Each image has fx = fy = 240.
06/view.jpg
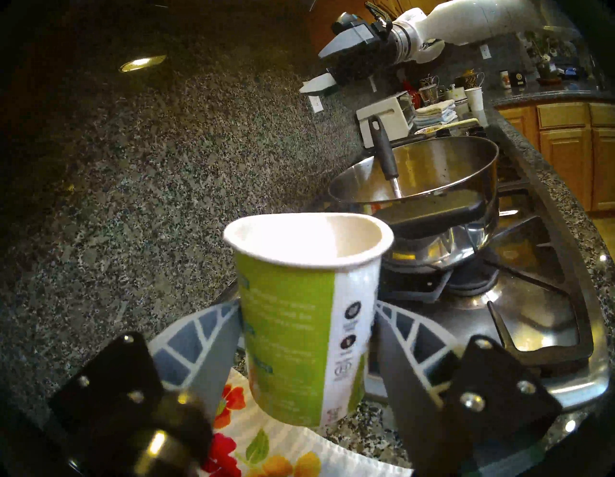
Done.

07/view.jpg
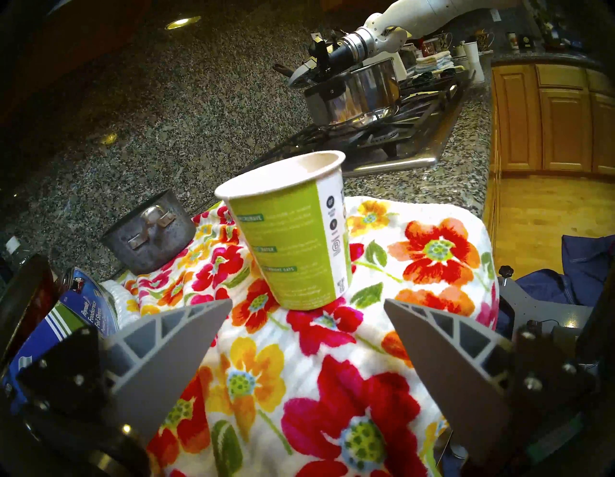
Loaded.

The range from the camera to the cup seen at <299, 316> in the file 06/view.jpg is 81 mm.
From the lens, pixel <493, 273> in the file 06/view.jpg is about 231 mm away.
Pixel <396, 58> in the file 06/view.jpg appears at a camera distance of 359 mm.
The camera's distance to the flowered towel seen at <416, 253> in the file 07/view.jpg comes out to 176 mm.
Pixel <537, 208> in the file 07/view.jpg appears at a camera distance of 1161 mm.
